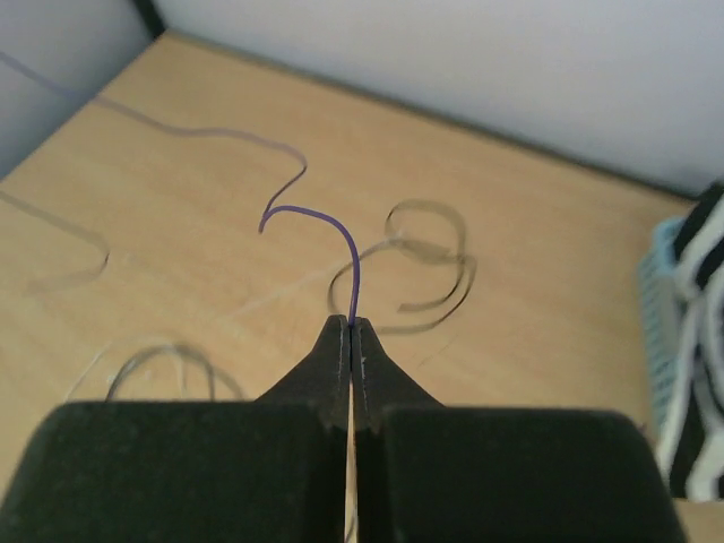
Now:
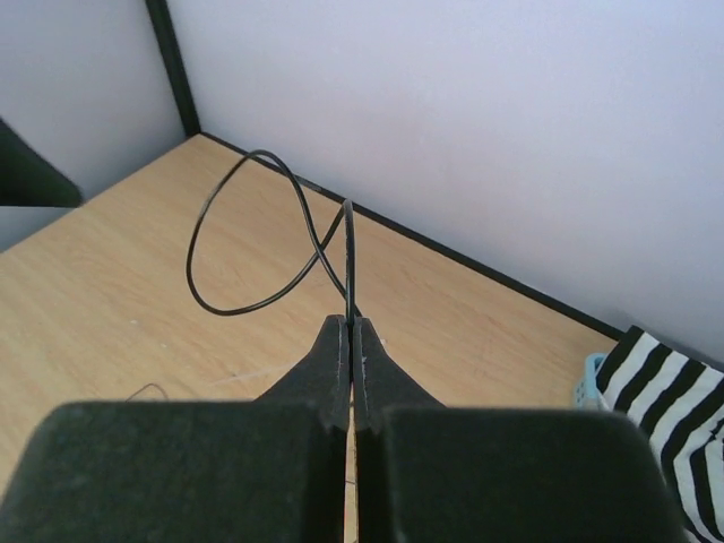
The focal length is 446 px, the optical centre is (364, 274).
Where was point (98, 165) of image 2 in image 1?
[60, 90]
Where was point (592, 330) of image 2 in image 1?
[655, 195]
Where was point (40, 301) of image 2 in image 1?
[25, 249]
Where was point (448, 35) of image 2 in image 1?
out of view
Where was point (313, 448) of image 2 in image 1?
on the gripper
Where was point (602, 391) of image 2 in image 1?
[676, 264]
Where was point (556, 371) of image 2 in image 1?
[613, 249]
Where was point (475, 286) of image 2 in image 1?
[507, 163]
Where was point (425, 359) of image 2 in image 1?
[457, 254]
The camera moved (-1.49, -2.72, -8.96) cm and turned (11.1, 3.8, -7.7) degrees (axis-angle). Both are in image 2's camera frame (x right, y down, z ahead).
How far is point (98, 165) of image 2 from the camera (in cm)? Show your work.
Same point in image 1: (60, 90)
Lens distortion: small
With the camera's turn undone = (60, 90) rotated by (-11.1, -3.8, 7.7) degrees = (59, 140)
Parallax in x = 59 - 98 = -39 px
Pixels from centre = 59 - 364 = -305 px
Depth = (focal length * move right - pixels from centre * move ahead) / parallax = (446 * (-1.49) - (-305) * (-8.96)) / (-39) = (-664.54 - 2732.8) / (-39) = -3397.34 / (-39) = 87.1 cm
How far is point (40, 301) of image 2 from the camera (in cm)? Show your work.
Same point in image 1: (25, 249)
Lens distortion: small
With the camera's turn undone = (25, 249) rotated by (-11.1, -3.8, 7.7) degrees = (-22, 287)
Parallax in x = -22 - 40 = -62 px
Pixels from centre = -22 - 364 = -386 px
Depth = (focal length * move right - pixels from centre * move ahead) / parallax = (446 * (-1.49) - (-386) * (-8.96)) / (-62) = (-664.54 - 3458.56) / (-62) = -4123.1 / (-62) = 66.5 cm
